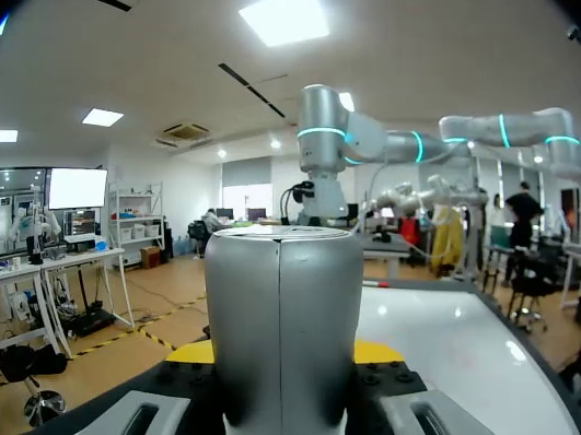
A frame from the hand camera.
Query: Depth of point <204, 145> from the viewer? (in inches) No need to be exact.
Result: 183 inches.
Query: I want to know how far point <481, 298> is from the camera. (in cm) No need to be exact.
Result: 48 centimetres.
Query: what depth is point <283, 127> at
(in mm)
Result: 4051 millimetres.
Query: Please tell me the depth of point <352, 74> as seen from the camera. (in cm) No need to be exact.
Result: 230 centimetres.
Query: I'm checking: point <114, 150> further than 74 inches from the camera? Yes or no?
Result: Yes.
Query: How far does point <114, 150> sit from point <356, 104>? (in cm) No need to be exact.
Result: 456 centimetres.
